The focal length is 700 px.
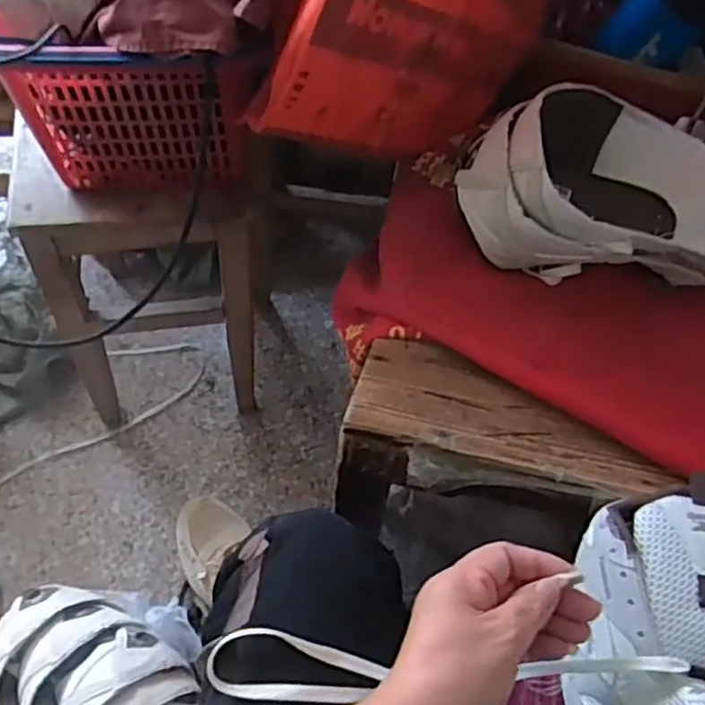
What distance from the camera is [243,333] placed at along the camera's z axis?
0.87m

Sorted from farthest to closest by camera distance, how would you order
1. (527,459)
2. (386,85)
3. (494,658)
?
(386,85), (527,459), (494,658)

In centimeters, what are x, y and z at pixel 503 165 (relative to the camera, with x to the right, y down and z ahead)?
(11.3, -13.9, 53.1)

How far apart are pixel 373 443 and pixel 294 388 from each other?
52.3 cm

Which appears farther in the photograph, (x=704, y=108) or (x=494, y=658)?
(x=704, y=108)

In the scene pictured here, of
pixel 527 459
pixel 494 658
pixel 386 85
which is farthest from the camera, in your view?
pixel 386 85

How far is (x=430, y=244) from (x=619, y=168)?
17.0 centimetres

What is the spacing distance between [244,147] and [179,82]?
0.10 m

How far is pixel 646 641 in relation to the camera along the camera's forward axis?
402 millimetres

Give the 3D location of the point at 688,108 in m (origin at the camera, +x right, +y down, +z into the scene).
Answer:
(0.289, -0.209, 0.611)

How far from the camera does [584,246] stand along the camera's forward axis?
521 mm

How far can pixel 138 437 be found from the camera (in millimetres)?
1014

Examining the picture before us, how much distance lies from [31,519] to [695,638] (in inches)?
32.90

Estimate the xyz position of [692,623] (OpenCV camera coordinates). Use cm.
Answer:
(19.7, 15.7, 39.4)

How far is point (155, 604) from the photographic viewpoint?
82.8 centimetres

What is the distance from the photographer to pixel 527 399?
0.52 m

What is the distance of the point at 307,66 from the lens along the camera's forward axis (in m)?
0.53

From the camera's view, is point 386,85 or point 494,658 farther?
point 386,85

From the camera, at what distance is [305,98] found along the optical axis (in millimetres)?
545

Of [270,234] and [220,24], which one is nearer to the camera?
[220,24]

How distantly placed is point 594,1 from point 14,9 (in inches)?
20.96

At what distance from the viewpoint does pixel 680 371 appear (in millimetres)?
621

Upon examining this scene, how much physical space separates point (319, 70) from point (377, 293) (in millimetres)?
174
